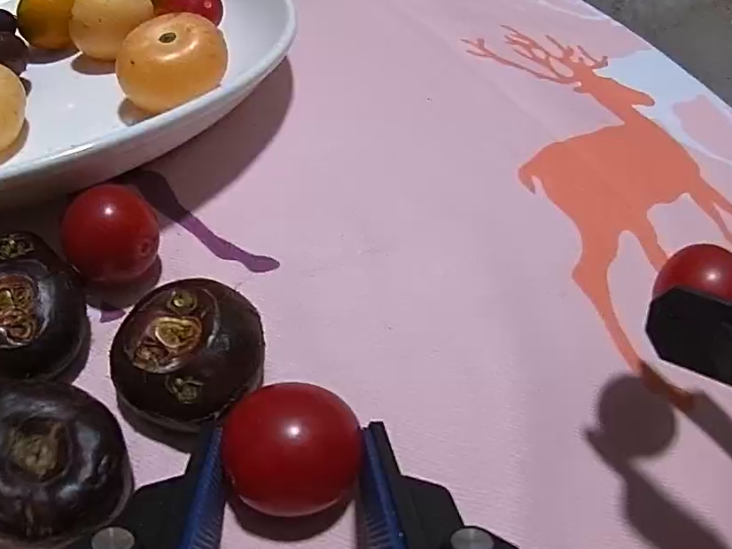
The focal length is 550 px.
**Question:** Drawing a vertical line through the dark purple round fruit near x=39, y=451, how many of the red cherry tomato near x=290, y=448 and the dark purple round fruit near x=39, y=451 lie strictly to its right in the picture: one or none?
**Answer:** One

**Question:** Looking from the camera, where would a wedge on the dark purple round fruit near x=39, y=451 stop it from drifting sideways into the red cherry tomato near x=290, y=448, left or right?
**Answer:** Right

